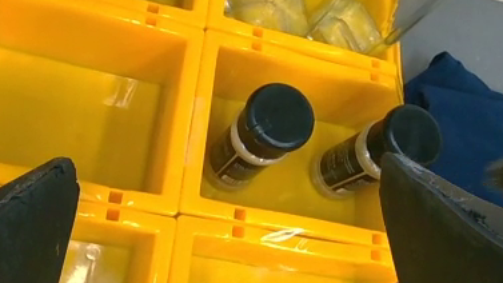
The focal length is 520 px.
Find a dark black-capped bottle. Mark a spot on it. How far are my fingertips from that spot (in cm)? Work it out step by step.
Where the fingertips would meet: at (226, 168), depth ≈ 14.9 cm
Dark black-capped bottle: at (274, 126), depth ≈ 28.9 cm
Forward = object depth − fingertip depth = 28.9 − 14.9 = 14.0 cm
Right of the fingertips ≈ 2.7 cm
Down from the fingertips ≈ -0.5 cm
Total distance = √(forward² + right² + down²) = √(14.0² + 2.7² + (-0.5)²) = 14.3 cm
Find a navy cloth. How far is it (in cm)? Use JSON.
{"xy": [487, 127], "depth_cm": 43.8}
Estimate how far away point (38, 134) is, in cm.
35.2
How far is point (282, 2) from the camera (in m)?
0.387
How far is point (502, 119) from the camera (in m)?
0.450
